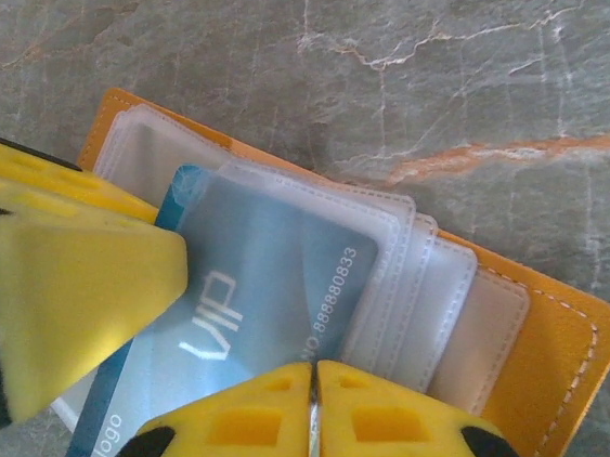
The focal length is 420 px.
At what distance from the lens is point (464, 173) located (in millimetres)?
92

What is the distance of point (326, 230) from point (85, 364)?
0.05 metres

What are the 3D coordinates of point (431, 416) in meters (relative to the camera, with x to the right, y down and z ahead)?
(0.020, 0.030, 0.067)

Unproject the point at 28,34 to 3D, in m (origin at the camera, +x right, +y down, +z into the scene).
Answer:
(-0.132, -0.093, 0.202)

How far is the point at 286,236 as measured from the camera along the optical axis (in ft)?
0.32

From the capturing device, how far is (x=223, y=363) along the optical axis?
0.10 metres

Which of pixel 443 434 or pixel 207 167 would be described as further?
pixel 207 167

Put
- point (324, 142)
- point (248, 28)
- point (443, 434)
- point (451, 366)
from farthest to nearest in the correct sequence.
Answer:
point (248, 28), point (324, 142), point (451, 366), point (443, 434)

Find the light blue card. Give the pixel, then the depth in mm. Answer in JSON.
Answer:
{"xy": [257, 291], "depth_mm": 98}

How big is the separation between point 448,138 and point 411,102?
13mm

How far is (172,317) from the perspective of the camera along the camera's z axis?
10.4 centimetres

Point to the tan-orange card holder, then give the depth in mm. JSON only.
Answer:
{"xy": [555, 345], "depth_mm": 76}

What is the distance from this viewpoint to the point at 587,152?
0.264 feet

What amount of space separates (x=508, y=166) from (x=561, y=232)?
0.67 inches

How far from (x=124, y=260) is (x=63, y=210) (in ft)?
0.05

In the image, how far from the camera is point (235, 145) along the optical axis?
123 mm

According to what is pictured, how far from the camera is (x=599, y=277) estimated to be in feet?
0.25

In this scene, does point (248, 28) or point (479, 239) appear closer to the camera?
point (479, 239)

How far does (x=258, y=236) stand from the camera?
0.10 meters
